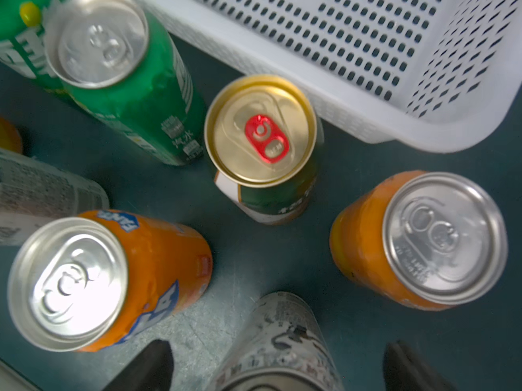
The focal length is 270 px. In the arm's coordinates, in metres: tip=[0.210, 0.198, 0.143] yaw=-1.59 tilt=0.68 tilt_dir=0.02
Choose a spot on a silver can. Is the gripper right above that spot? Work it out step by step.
Silver can: pixel (268, 362)
Where the gripper would land: (273, 358)
Error right in the image ≈ -0.001 m
Error up in the image ≈ 0.002 m
Image right, in the arm's axes = (cos(yaw), sin(yaw)) = (cos(-1.59), sin(-1.59)) = (-0.019, -1.000)
Image up, in the arm's axes = (-sin(yaw), cos(yaw)) = (1.000, -0.019)
Move = error right × image right + error up × image up = -0.001 × (-0.019, -1.000) + 0.002 × (1.000, -0.019) = (0.002, 0.001) m
Goal = tip + move = (0.210, 0.198) + (0.002, 0.001) = (0.212, 0.199) m
Distance to move = √(0.002² + 0.001²) = 0.002 m
Lined up (within 0.02 m)? 0.002 < 0.02, so yes
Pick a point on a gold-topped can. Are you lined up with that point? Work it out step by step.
Gold-topped can: pixel (263, 129)
Where the gripper would land: (273, 358)
Error right in the image ≈ -0.006 m
Error up in the image ≈ 0.089 m
Image right, in the arm's axes = (cos(yaw), sin(yaw)) = (cos(-1.59), sin(-1.59)) = (-0.019, -1.000)
Image up, in the arm's axes = (-sin(yaw), cos(yaw)) = (1.000, -0.019)
Move = error right × image right + error up × image up = -0.006 × (-0.019, -1.000) + 0.089 × (1.000, -0.019) = (0.089, 0.004) m
Goal = tip + move = (0.210, 0.198) + (0.089, 0.004) = (0.299, 0.202) m
Distance to move = √(0.089² + 0.004²) = 0.089 m
Lined up (within 0.02 m)? 0.089 ≥ 0.02, so no
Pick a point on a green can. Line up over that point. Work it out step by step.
Green can: pixel (114, 58)
Where the gripper would land: (273, 358)
Error right in the image ≈ -0.082 m
Error up in the image ≈ 0.124 m
Image right, in the arm's axes = (cos(yaw), sin(yaw)) = (cos(-1.59), sin(-1.59)) = (-0.019, -1.000)
Image up, in the arm's axes = (-sin(yaw), cos(yaw)) = (1.000, -0.019)
Move = error right × image right + error up × image up = -0.082 × (-0.019, -1.000) + 0.124 × (1.000, -0.019) = (0.126, 0.080) m
Goal = tip + move = (0.210, 0.198) + (0.126, 0.080) = (0.336, 0.278) m
Distance to move = √(0.126² + 0.080²) = 0.149 m
Lined up to begin with (within 0.02 m)? 0.149 ≥ 0.02, so no
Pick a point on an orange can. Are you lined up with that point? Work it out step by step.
Orange can: pixel (417, 241)
Where the gripper would land: (273, 358)
Error right in the image ≈ 0.061 m
Error up in the image ≈ 0.040 m
Image right, in the arm's axes = (cos(yaw), sin(yaw)) = (cos(-1.59), sin(-1.59)) = (-0.019, -1.000)
Image up, in the arm's axes = (-sin(yaw), cos(yaw)) = (1.000, -0.019)
Move = error right × image right + error up × image up = 0.061 × (-0.019, -1.000) + 0.040 × (1.000, -0.019) = (0.039, -0.062) m
Goal = tip + move = (0.210, 0.198) + (0.039, -0.062) = (0.249, 0.136) m
Distance to move = √(0.039² + (-0.062)²) = 0.073 m
Lined up (within 0.02 m)? 0.073 ≥ 0.02, so no
